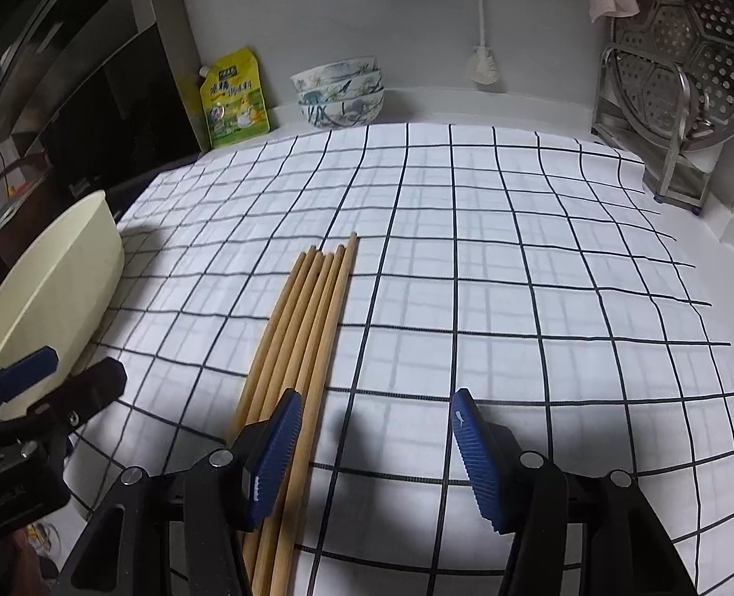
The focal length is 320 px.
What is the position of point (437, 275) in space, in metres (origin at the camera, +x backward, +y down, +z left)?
(-0.188, -0.014, -0.042)

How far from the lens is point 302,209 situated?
0.264m

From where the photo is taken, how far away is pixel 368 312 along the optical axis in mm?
177

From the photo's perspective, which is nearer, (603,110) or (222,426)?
(222,426)

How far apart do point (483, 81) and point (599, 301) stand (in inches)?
15.10

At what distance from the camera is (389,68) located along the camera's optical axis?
0.394m

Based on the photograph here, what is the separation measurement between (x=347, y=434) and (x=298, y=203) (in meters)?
0.211

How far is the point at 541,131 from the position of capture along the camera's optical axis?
36.6 cm

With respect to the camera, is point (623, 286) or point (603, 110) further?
point (603, 110)

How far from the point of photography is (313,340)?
165 mm

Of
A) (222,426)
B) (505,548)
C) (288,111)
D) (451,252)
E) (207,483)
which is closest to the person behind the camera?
(207,483)

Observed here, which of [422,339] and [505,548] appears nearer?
[505,548]

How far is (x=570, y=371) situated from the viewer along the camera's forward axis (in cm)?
13.2

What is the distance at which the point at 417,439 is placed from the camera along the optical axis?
126 mm

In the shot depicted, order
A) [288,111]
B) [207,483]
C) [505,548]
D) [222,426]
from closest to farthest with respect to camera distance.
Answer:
1. [207,483]
2. [505,548]
3. [222,426]
4. [288,111]

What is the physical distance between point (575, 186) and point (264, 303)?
11.36 inches

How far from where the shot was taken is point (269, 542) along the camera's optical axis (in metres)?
0.097

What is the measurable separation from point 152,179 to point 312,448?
0.627 m

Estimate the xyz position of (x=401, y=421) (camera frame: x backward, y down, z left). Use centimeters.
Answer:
(-13.2, 5.4, -1.5)

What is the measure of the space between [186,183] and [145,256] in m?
0.156

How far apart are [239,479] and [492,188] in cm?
27.0

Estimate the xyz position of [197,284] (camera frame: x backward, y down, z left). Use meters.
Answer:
(-0.221, -0.013, 0.130)

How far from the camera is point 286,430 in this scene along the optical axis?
3.72 inches
